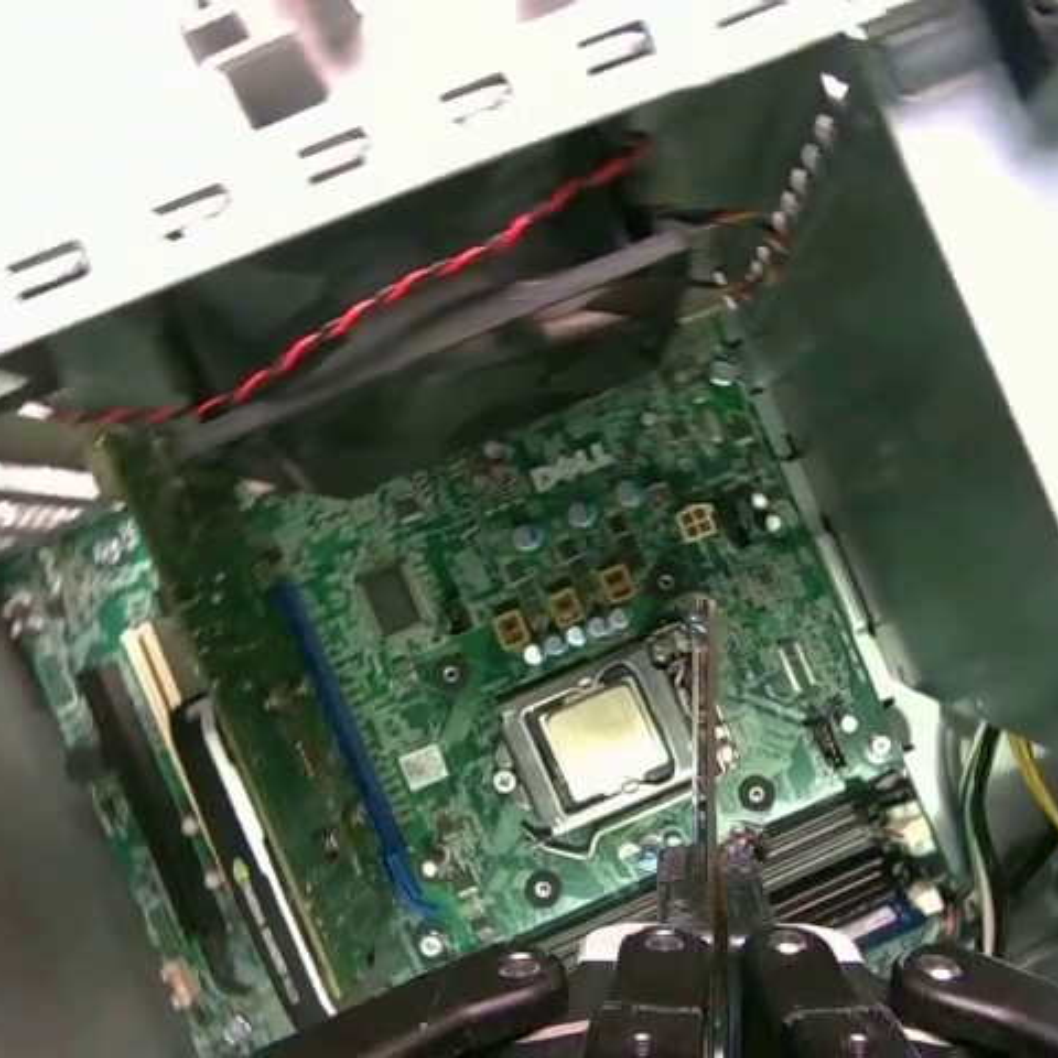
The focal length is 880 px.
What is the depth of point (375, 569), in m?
0.280
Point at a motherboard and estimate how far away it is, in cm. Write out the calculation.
Position in the image: (408, 677)
Edge pixels: (99, 770), (844, 619)
Size in the image = √((844 - 99)² + (770 - 619)²) = 760 px
Physical size ≈ 24.2 cm
Distance from the camera = focal length · physical size / size in the image = 880 · 24.2 / 760 = 28.0 cm
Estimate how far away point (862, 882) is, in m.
0.277
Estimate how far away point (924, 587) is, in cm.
22.8
